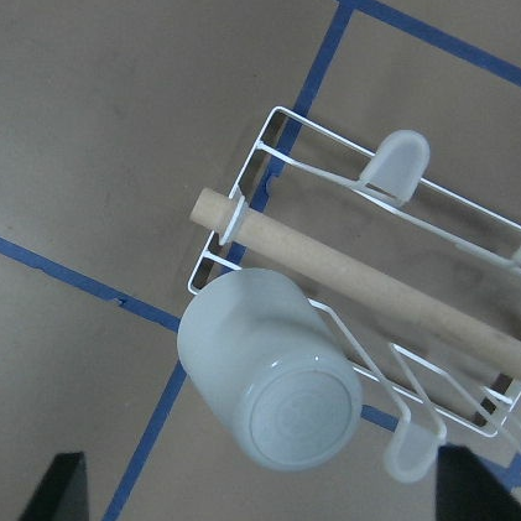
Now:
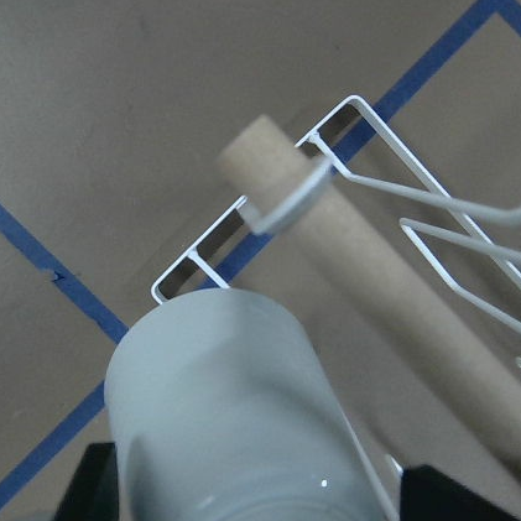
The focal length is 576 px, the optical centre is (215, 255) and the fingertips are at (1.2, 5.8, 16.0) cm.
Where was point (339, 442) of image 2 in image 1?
[317, 338]
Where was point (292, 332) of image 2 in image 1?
[278, 283]
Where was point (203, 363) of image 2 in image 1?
[229, 319]
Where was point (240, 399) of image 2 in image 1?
[254, 330]
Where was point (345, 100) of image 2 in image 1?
[272, 112]
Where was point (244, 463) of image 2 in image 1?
[266, 365]
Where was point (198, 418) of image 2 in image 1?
[237, 351]
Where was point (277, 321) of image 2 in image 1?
[267, 280]
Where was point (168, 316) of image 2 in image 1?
[202, 300]
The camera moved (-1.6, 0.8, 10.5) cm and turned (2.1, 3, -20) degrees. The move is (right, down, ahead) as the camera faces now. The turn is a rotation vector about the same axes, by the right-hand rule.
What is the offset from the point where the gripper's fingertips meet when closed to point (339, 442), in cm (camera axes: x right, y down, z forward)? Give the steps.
In image 1: (317, 338)
Lens distortion: small
With the camera's turn undone = (317, 338) rotated by (-2.1, -3, 20) degrees = (249, 383)
Disparity in x = 249 - 339 = -90 px
Pixels from centre = 249 - 215 = 34 px
Depth = (focal length · move right - pixels from centre · move ahead) / disparity = (576 · (-1.6) - 34 · 10.5) / (-90) = (-921.6 - 357) / (-90) = -1278.6 / (-90) = 14.2 cm
Right of the camera = (x - centre x) · depth / focal length = (339 - 215) · 14.2 / 576 = 3.1 cm
Down from the camera = (y - centre y) · depth / focal length = (442 - 255) · 14.2 / 576 = 4.6 cm
From the fingertips = (right, down, depth) - fingertips = (3.1, 4.6, 14.2) - (1.2, 5.8, 16.0) = (1.9, -1.2, -1.8) cm
Would the fingertips close on that exact spot? maybe
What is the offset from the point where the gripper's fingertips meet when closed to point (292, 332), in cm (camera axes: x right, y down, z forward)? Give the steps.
In image 1: (278, 283)
Lens distortion: small
With the camera's turn undone = (278, 283) rotated by (-2.1, -3, 20) degrees = (231, 318)
Disparity in x = 231 - 292 = -61 px
Pixels from centre = 231 - 215 = 16 px
Depth = (focal length · move right - pixels from centre · move ahead) / disparity = (576 · (-1.6) - 16 · 10.5) / (-61) = (-921.6 - 168) / (-61) = -1089.6 / (-61) = 17.9 cm
Right of the camera = (x - centre x) · depth / focal length = (292 - 215) · 17.9 / 576 = 2.4 cm
Down from the camera = (y - centre y) · depth / focal length = (332 - 255) · 17.9 / 576 = 2.4 cm
From the fingertips = (right, down, depth) - fingertips = (2.4, 2.4, 17.9) - (1.2, 5.8, 16.0) = (1.2, -3.4, 1.9) cm
Would the fingertips close on that exact spot? no
